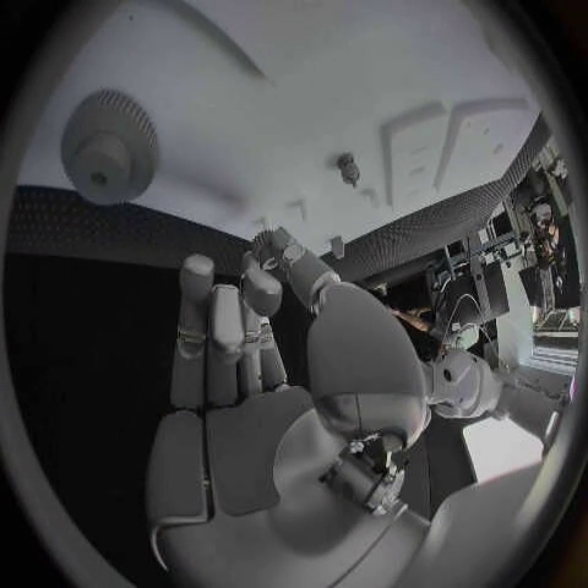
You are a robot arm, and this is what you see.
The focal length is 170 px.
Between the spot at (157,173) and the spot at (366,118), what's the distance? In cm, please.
About 13.9 cm.
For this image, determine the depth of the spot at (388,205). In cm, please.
About 17.7 cm.
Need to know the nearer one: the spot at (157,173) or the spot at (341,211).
The spot at (157,173).
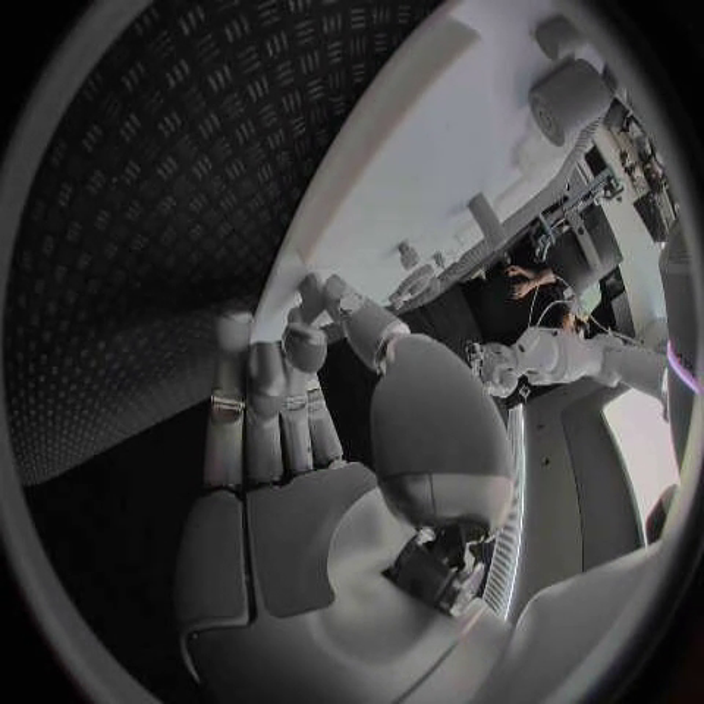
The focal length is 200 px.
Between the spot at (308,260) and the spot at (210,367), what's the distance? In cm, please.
About 14.0 cm.
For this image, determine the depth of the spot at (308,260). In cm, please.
About 8.8 cm.
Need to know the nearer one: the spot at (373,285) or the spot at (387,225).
The spot at (387,225).
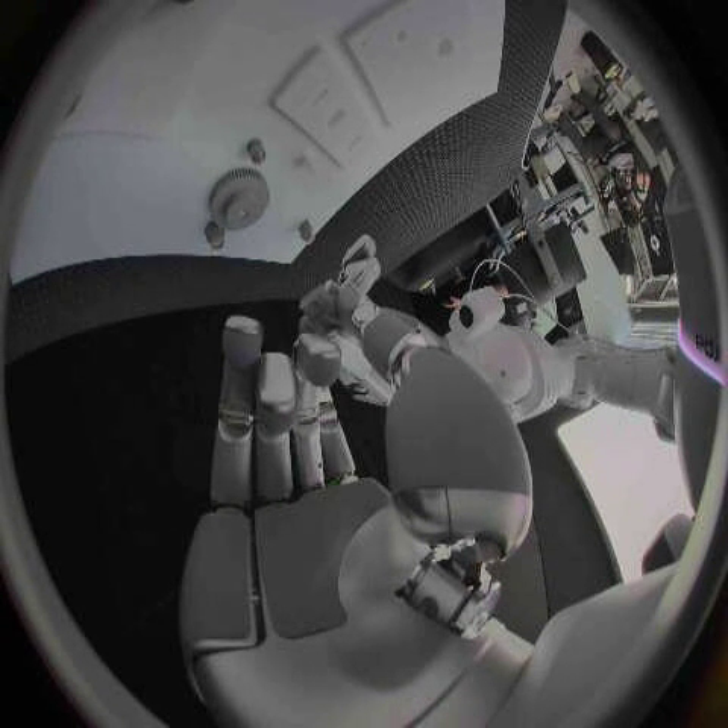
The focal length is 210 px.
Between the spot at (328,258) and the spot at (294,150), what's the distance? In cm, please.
About 25.1 cm.
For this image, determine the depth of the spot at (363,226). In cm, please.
About 35.7 cm.
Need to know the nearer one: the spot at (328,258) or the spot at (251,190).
The spot at (251,190).
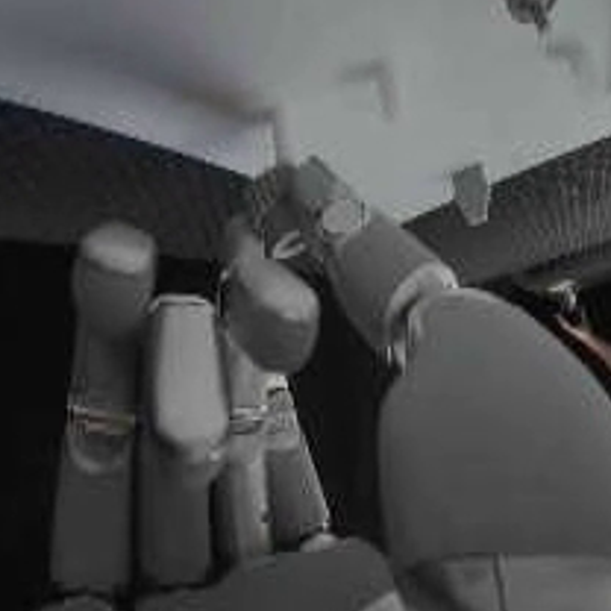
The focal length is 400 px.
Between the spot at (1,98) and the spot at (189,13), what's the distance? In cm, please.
About 6.4 cm.
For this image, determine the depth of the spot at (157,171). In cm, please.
About 16.4 cm.
